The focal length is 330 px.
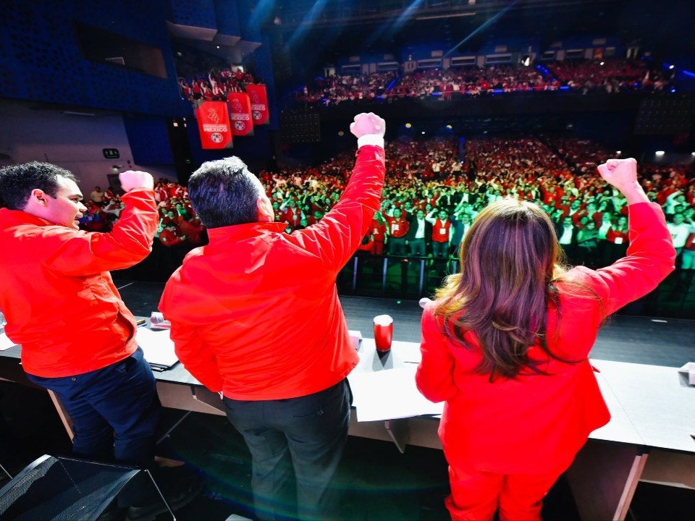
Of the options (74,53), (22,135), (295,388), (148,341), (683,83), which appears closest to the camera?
(295,388)

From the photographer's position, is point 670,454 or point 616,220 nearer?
point 670,454

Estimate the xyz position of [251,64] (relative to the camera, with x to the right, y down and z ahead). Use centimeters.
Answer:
(-424, -878, 1521)

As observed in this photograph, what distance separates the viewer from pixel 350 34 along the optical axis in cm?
1586

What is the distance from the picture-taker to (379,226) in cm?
487

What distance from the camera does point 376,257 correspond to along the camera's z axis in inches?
185

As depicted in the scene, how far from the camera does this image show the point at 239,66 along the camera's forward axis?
15.5m

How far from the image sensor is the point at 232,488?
2.33 metres

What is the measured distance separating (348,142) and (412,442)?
1711 cm

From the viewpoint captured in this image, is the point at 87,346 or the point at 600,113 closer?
the point at 87,346

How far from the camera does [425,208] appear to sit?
18.8 feet

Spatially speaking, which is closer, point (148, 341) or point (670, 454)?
point (670, 454)

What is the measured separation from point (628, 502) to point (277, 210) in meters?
6.47

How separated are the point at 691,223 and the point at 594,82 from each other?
12.5m

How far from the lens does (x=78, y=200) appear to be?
1.81 m

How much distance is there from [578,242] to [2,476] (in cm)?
641

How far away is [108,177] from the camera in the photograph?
452 inches

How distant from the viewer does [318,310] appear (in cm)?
129

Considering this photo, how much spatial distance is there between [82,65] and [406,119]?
12205 millimetres

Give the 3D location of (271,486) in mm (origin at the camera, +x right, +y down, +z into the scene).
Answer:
(-347, 1049, 1565)

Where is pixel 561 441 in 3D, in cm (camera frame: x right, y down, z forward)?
(81, 68, 121)

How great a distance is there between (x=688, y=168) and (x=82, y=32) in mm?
19132

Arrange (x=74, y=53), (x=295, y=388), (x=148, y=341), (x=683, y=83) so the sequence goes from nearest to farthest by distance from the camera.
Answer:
1. (x=295, y=388)
2. (x=148, y=341)
3. (x=74, y=53)
4. (x=683, y=83)
